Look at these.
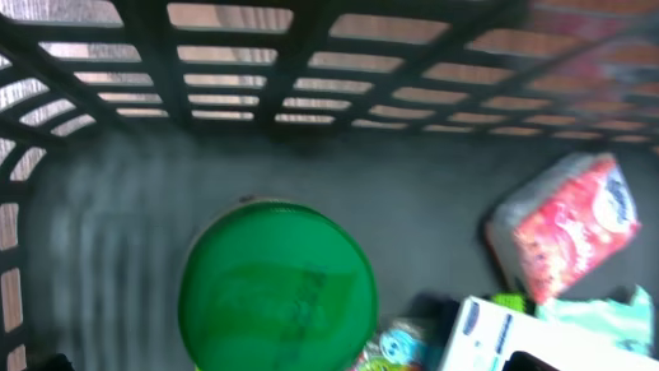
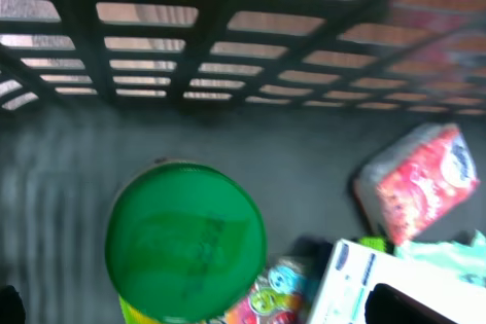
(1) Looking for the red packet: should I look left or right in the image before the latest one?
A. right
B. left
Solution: A
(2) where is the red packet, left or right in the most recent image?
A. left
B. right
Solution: B
